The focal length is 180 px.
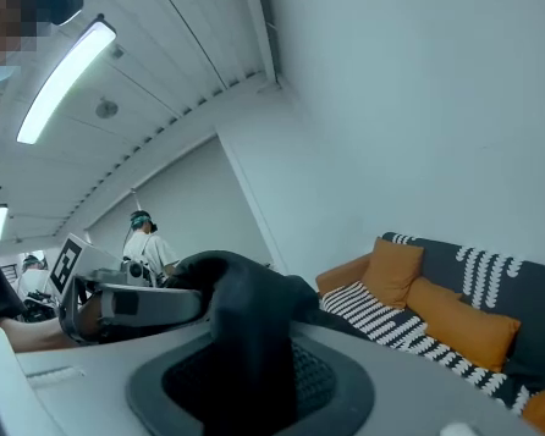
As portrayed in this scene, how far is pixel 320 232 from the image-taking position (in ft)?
6.957

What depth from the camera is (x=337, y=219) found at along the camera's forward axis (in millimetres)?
2083

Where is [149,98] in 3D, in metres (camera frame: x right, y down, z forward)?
(-1.387, -1.428, 1.697)

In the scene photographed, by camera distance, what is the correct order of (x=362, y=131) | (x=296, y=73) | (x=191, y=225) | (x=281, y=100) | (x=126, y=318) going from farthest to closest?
(x=191, y=225) → (x=281, y=100) → (x=296, y=73) → (x=362, y=131) → (x=126, y=318)

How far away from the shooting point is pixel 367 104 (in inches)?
38.59

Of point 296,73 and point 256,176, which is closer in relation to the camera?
point 296,73

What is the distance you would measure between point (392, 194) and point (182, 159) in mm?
2647

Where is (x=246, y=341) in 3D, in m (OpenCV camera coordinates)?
(-0.012, 0.061, 0.079)

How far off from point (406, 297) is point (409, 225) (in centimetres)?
44.0

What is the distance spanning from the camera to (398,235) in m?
1.152

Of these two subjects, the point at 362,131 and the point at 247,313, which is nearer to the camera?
the point at 247,313

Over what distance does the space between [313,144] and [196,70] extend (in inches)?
63.01

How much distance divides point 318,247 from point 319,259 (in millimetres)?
147

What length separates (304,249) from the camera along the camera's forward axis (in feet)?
7.058

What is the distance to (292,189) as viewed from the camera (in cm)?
217.2

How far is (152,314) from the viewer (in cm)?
11.5

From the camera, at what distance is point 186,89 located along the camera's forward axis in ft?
6.176

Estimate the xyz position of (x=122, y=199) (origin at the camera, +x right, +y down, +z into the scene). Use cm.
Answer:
(-258.7, -36.2, 264.6)

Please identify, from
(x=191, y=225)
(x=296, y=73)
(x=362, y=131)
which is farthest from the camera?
(x=191, y=225)

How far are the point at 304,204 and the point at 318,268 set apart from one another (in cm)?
76.6

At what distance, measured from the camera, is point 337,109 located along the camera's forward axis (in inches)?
52.84

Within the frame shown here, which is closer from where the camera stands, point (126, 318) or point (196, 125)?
point (126, 318)

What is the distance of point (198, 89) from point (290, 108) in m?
1.175
